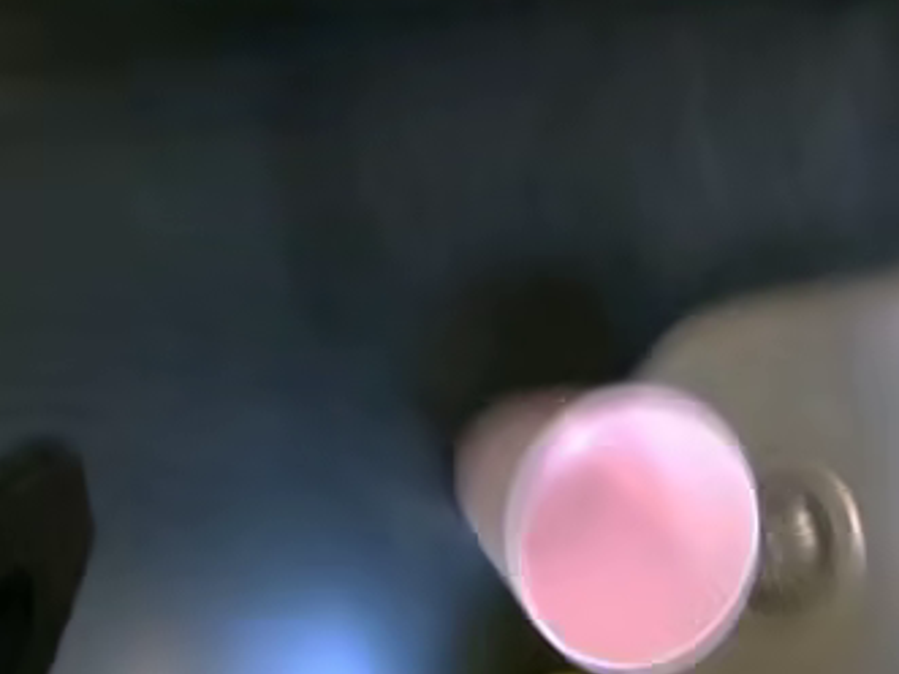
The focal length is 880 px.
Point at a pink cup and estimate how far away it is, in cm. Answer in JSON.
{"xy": [628, 525], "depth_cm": 25.4}
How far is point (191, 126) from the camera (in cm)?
28.1
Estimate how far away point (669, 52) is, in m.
0.348
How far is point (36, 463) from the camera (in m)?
0.098
